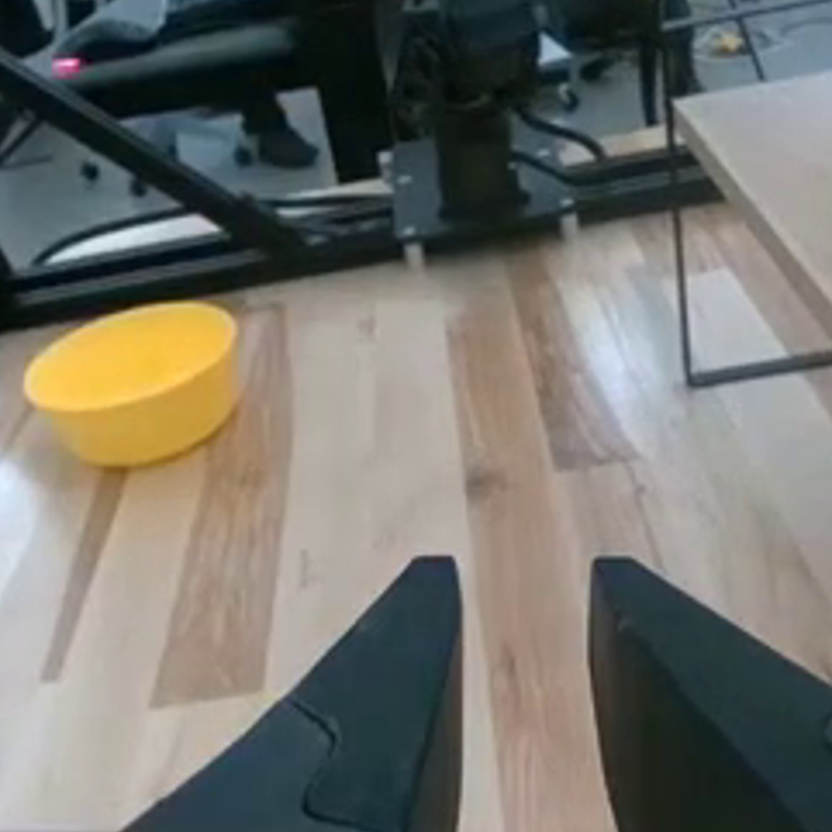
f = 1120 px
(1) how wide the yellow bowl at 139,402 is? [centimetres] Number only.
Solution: 11.7
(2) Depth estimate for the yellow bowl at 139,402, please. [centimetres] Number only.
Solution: 57.6
